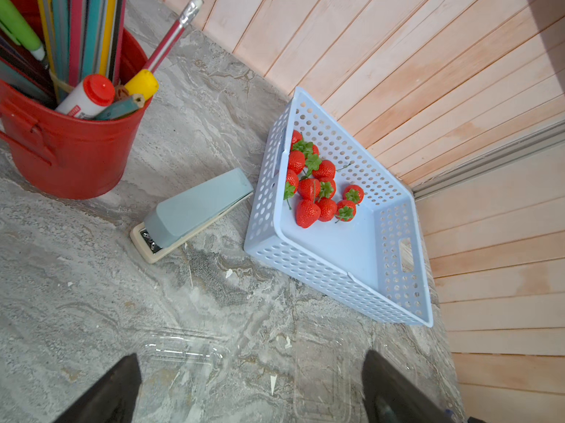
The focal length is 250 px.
In the end effector frame, the vertical misalignment between the approach axis and the red pencil cup is 0.05 m up.
Measured sideways from the fingers, the position of the red pencil cup is 0.13 m to the left.
Compared with the jaws, the container at pixel (360, 260) is off to the right.
Counting only the direction the gripper points, the red pencil cup is ahead of the jaw tips by 0.11 m.
